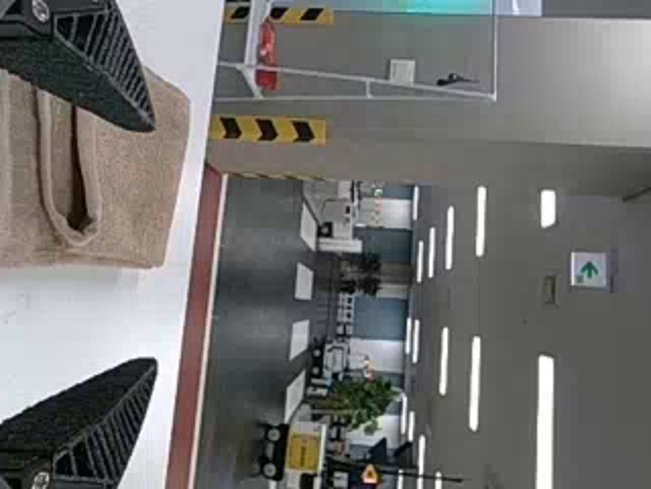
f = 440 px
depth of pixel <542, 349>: 398cm.
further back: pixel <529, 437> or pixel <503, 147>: Pixel <529, 437>.
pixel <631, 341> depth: 264cm.
